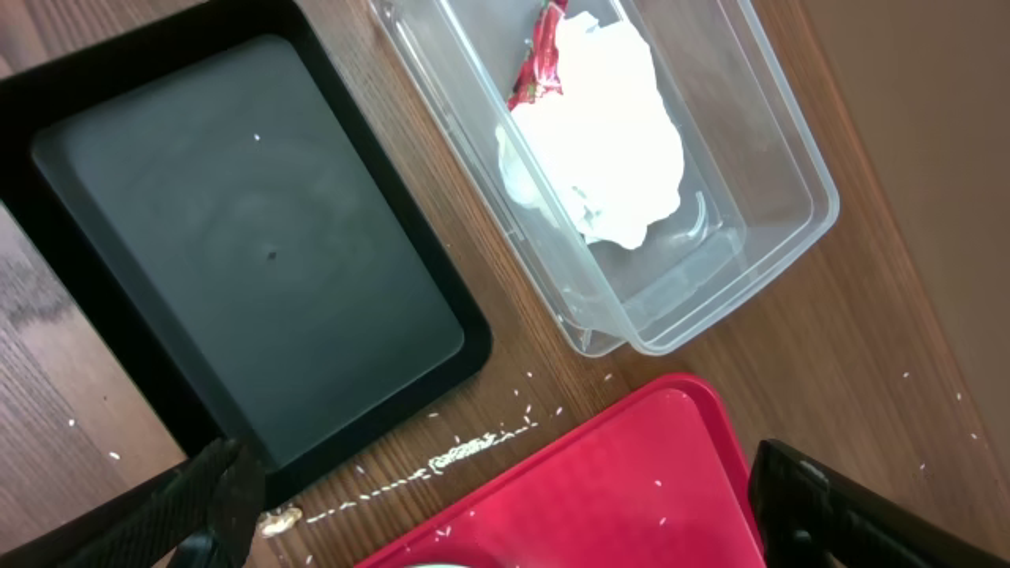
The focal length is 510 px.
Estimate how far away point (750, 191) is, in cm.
40.1
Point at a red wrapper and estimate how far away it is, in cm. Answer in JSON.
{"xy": [538, 81], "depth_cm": 36.1}
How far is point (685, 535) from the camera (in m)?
0.421
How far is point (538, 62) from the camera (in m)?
0.361
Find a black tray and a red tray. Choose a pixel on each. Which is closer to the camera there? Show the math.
Black tray: at (205, 196), depth ≈ 32.1 cm
Red tray: at (625, 497), depth ≈ 40.5 cm
Compare the depths: 32.1 < 40.5
Answer: black tray
